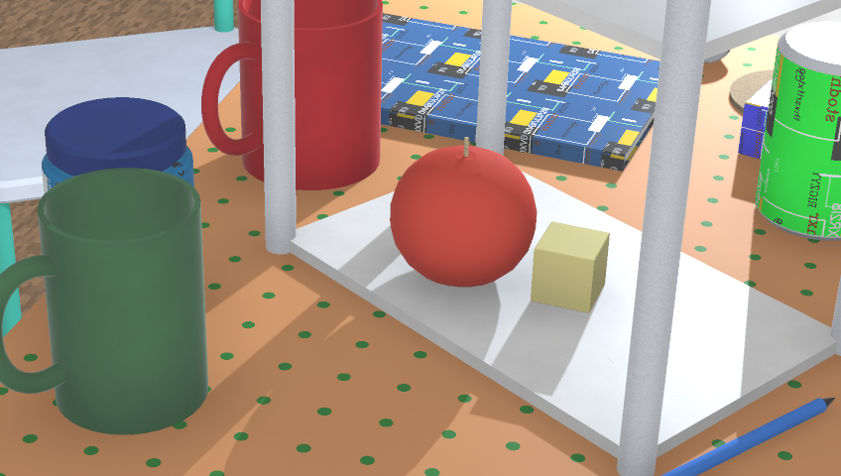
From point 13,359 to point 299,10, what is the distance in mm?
312

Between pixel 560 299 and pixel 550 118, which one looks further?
pixel 550 118

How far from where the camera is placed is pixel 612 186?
1.017 metres

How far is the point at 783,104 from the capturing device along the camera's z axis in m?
0.941

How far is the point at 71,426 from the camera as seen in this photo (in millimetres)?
785

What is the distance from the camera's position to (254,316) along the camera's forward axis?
2.871 ft

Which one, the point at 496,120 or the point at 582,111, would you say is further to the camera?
the point at 582,111

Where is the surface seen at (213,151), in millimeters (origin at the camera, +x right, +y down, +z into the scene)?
(-130, -55, 1044)

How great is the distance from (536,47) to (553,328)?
368mm

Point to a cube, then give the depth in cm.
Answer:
[569, 267], 86.4 cm

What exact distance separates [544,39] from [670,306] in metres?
0.534

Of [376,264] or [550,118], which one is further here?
[550,118]

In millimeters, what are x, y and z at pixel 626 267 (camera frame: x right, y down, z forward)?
(114, 16, 916)

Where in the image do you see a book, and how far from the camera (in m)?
(542, 92), 1.109 m

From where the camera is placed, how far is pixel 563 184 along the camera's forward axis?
1.017 meters

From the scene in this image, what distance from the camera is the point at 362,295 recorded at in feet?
2.932

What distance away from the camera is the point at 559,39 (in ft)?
4.008

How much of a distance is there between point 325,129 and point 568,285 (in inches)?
7.78

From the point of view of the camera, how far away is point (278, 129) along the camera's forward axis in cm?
89.5
